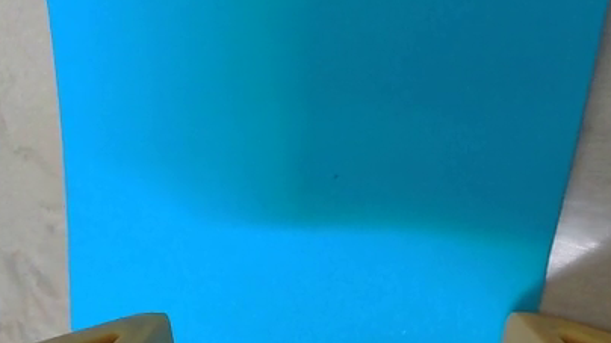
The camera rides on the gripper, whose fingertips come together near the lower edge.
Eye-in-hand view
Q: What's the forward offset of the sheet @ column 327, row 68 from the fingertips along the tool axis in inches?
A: 0.8
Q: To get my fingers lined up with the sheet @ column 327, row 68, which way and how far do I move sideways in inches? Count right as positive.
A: -0.1
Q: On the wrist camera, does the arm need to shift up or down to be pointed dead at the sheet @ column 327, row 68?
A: up
